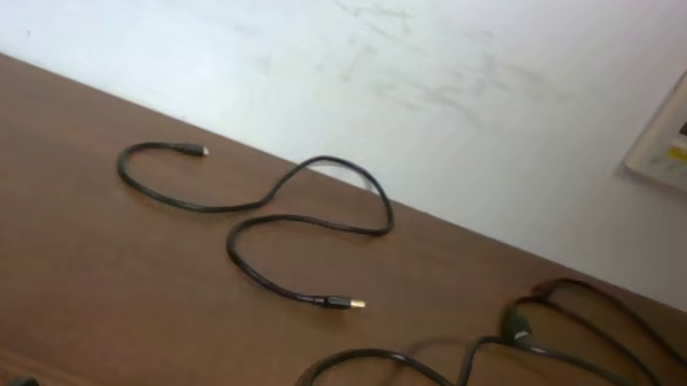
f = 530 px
Could you check if the spot at pixel [270, 196] is closer to the camera than 40 cm? Reply YES or NO. NO
depth of the spot at pixel [626, 341] 56.2 cm
camera to the spot at pixel [490, 167] distance pls 62.9 cm
Distance of the spot at pixel [246, 273] from camera < 80 cm? Reply YES or NO. YES
Report the depth value at the spot at pixel [427, 330]. 43.8 cm
